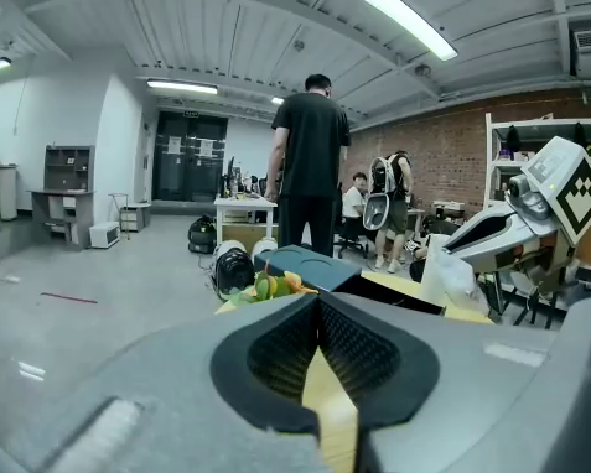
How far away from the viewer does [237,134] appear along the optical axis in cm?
451.8

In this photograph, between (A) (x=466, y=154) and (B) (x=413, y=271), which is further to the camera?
(A) (x=466, y=154)

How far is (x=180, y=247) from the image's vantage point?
8.313ft

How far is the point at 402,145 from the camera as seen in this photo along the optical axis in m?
3.026

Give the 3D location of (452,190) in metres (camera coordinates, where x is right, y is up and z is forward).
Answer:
(2.427, 0.630, 2.253)

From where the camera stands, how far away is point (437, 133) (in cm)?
231.0

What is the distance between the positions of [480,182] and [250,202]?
122.65 inches

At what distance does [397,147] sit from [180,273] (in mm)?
4123

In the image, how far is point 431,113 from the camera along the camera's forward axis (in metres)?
2.320

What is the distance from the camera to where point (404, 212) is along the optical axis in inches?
82.22

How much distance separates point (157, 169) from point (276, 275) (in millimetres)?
5613

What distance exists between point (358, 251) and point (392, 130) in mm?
2666

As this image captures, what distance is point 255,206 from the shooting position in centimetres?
182.2

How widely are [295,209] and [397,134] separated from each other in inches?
133.87

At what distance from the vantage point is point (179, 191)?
465.8 cm

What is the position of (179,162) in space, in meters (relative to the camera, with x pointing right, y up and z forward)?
(-3.212, 1.874, 4.428)

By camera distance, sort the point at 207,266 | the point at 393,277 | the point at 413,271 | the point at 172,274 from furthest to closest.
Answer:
1. the point at 207,266
2. the point at 172,274
3. the point at 413,271
4. the point at 393,277

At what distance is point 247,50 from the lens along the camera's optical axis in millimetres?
1885

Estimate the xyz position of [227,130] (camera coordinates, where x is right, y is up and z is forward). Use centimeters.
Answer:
(-191.5, 279.6, 443.0)

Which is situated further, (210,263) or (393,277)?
(210,263)

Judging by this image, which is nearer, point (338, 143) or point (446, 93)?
point (338, 143)

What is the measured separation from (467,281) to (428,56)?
3.012 meters

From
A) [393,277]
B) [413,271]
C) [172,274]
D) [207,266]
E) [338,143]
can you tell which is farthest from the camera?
[207,266]
